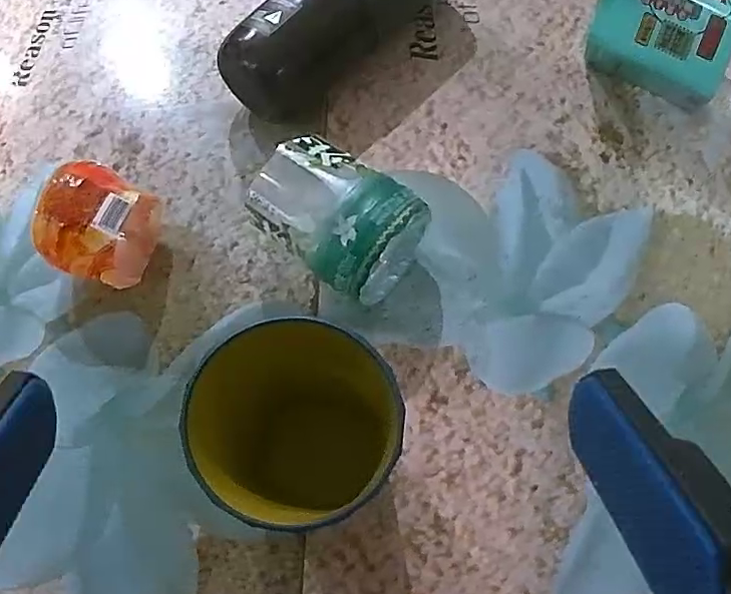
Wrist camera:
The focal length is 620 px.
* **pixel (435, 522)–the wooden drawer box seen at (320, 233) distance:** No wooden drawer box in this image.
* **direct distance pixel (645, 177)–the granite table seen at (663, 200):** 1.9 centimeters.
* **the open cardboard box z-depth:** No open cardboard box in this image.
